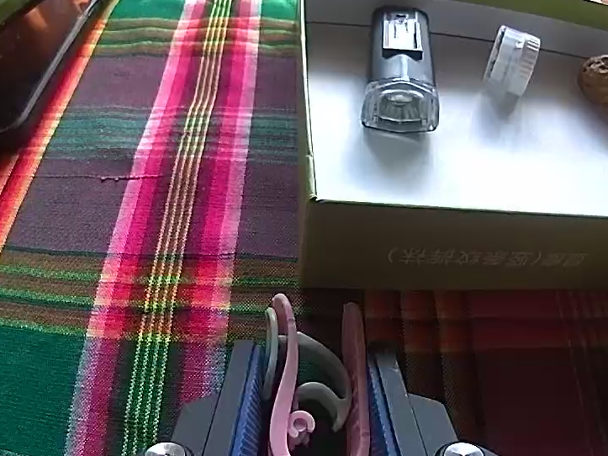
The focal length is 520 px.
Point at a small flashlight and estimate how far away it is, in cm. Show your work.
Location: (399, 71)
Endpoints: (371, 68), (434, 72)
Size in the image = sqrt((434 - 371)^2 + (72 - 68)^2) = 63 px
Physical size: about 2.3 cm
Depth = focal length * physical size / size in the image = 520 * 2.3 / 63 = 19.0 cm
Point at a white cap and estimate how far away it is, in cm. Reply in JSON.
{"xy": [512, 58], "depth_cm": 19.2}
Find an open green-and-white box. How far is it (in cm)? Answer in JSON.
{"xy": [565, 256], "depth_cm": 13.2}
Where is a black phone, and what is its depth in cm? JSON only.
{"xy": [10, 50], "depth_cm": 19.3}
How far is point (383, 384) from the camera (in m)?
0.099
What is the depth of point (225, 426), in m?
0.087
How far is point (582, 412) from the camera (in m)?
0.125
